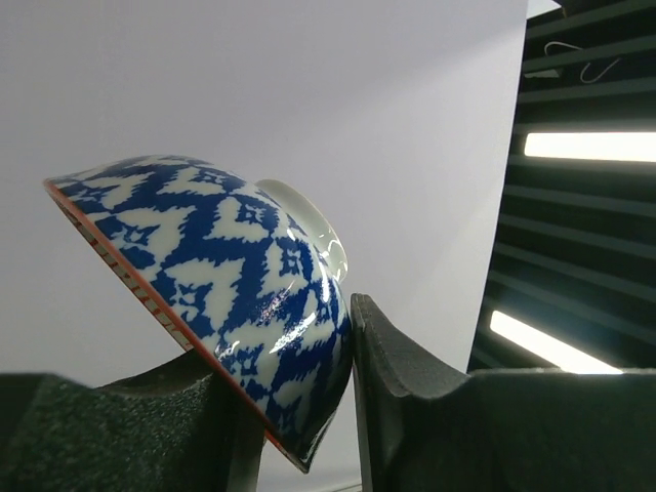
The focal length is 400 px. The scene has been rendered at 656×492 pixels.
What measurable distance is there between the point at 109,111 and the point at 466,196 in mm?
538

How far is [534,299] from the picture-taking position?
1.85 metres

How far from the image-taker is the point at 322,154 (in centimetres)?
56.6

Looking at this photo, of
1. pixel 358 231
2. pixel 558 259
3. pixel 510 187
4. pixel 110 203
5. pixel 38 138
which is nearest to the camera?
pixel 110 203

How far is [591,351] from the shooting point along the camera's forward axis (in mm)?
1617

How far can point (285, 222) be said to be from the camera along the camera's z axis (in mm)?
112

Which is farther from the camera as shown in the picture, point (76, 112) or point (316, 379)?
point (76, 112)

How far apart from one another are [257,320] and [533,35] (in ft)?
7.28

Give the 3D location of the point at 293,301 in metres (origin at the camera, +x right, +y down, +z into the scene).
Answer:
(-0.009, 0.012, 0.099)

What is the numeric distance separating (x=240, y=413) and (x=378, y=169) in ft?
1.84

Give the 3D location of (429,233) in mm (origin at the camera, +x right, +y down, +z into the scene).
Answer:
(162, -30, 665)

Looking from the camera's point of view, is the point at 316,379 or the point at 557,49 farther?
the point at 557,49

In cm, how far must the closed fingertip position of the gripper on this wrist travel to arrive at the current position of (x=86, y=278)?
43.5

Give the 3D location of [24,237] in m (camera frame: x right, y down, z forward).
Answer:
(-0.345, -0.016, 0.445)

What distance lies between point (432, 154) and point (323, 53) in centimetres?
22.6

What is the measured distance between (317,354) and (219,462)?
42mm

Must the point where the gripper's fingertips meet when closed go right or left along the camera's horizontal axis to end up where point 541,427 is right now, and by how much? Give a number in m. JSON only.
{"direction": "right", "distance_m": 0.023}

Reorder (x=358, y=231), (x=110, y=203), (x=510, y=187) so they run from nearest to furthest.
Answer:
(x=110, y=203)
(x=358, y=231)
(x=510, y=187)

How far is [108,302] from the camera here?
1.611 ft

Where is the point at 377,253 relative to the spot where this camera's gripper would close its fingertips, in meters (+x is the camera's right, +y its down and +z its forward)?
(0.079, -0.015, 0.485)

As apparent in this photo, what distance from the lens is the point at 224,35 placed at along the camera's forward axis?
1.601ft

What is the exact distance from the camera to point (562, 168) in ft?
5.58

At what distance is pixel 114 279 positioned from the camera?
49.0 centimetres

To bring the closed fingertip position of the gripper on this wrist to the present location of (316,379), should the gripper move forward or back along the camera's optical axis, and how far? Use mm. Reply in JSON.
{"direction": "back", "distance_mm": 48}

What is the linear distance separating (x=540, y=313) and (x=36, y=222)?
190.9 centimetres

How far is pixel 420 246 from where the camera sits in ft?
2.18

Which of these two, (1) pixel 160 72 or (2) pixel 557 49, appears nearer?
(1) pixel 160 72
